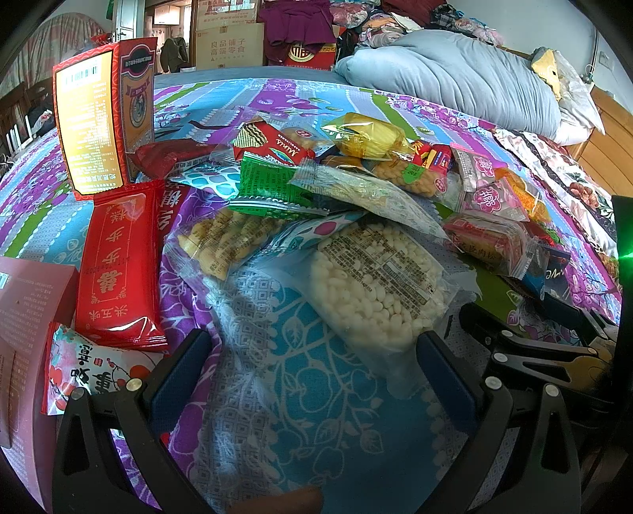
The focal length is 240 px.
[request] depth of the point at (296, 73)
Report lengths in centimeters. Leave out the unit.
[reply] 63.9
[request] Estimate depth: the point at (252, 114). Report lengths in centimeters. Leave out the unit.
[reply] 28.8
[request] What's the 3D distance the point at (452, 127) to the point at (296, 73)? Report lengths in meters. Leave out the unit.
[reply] 0.540
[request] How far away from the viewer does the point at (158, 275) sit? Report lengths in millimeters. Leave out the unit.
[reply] 109
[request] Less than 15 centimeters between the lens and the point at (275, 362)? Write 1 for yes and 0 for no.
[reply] 1
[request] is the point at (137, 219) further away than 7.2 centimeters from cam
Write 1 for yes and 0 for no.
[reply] 1
